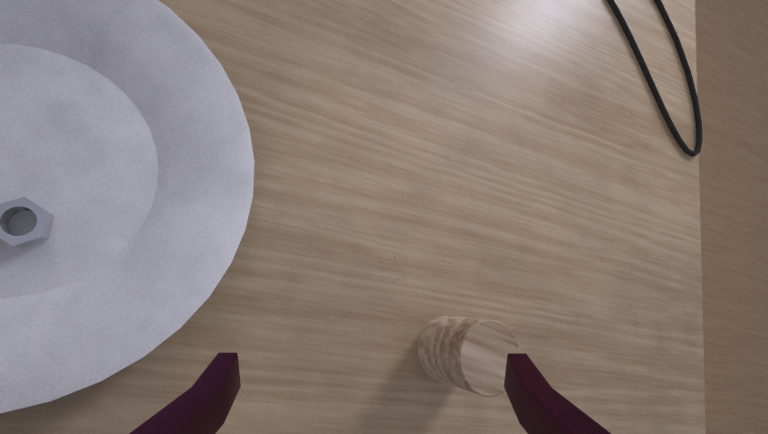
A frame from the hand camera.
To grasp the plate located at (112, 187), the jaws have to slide left.
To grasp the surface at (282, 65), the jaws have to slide left.
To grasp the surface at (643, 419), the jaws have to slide right.
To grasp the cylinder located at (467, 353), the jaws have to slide right.
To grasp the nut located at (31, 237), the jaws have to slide left.
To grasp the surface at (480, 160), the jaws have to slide right.
